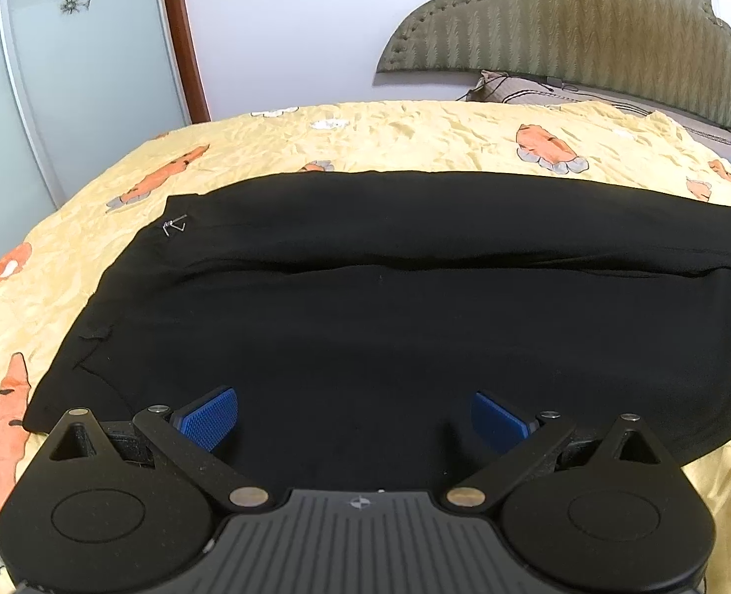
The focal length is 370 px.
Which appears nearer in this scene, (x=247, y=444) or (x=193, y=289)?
(x=247, y=444)

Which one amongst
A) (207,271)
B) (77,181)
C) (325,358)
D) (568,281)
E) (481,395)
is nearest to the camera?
(481,395)

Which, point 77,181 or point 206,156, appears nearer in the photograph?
point 206,156

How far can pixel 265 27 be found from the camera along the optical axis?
1.098 meters

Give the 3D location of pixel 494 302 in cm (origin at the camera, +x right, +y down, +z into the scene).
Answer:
(8.4, 0.3, 23.1)

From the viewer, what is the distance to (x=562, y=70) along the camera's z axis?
1069 mm

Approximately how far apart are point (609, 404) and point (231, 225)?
32.8 centimetres

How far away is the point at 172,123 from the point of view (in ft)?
3.856

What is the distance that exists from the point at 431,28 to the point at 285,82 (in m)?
0.596

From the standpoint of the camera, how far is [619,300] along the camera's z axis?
220 mm

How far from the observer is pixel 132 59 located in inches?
34.40

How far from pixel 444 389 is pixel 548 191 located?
0.824ft

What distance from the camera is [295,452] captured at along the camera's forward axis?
0.541 feet

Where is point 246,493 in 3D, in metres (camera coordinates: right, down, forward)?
(-0.023, 0.037, 0.061)

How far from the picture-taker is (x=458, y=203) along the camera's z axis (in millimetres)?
312

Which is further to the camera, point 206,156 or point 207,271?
point 206,156

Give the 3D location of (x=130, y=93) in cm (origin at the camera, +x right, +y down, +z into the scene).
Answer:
(-77.0, -67.7, 90.5)

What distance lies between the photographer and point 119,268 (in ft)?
0.915

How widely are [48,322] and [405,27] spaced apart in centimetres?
137.6

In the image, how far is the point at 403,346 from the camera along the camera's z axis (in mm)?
206

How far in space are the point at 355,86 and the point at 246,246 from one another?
1.249m

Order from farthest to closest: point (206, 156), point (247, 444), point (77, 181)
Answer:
1. point (77, 181)
2. point (206, 156)
3. point (247, 444)

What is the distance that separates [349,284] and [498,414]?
0.153 meters
